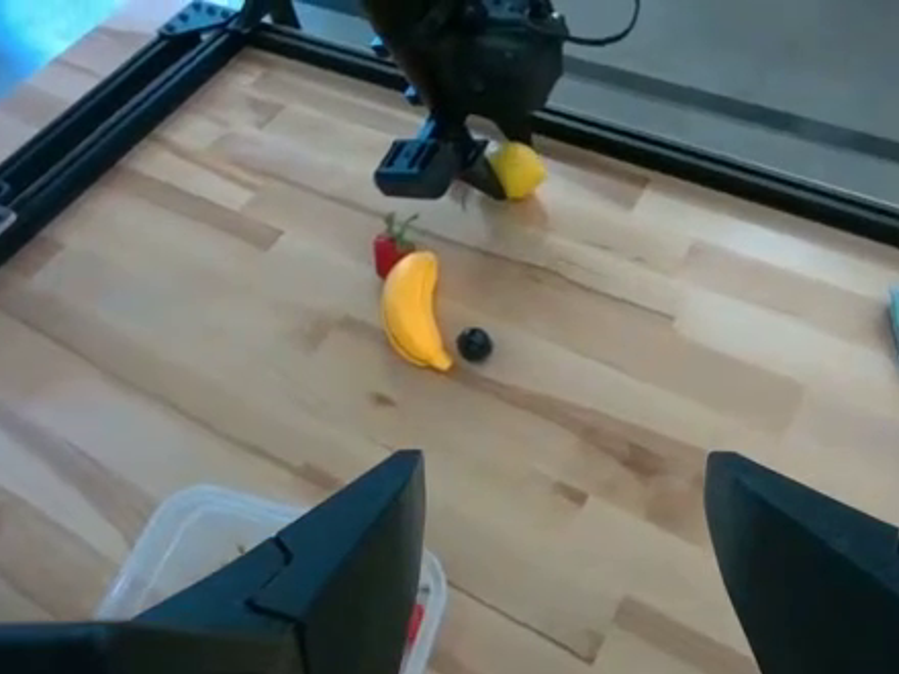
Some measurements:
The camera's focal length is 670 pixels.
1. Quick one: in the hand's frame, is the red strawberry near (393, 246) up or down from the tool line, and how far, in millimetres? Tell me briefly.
It's 35 mm down.
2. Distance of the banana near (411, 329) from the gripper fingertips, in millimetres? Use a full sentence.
Distance from the claw tips to the banana near (411, 329) is estimated at 357 mm.
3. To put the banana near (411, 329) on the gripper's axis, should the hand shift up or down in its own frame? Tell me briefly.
Move down.
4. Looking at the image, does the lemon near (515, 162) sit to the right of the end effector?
No
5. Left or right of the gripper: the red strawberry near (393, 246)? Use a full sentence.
Compared with the jaws, the red strawberry near (393, 246) is off to the left.
